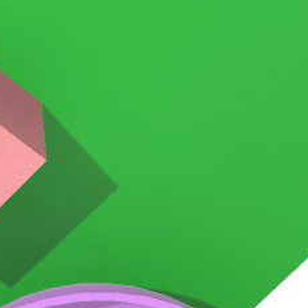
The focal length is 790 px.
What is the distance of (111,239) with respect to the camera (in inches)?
10.22

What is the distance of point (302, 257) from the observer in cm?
27.4

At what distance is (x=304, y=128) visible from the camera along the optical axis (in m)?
0.251

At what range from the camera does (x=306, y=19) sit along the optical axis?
234 mm

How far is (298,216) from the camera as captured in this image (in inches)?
10.47
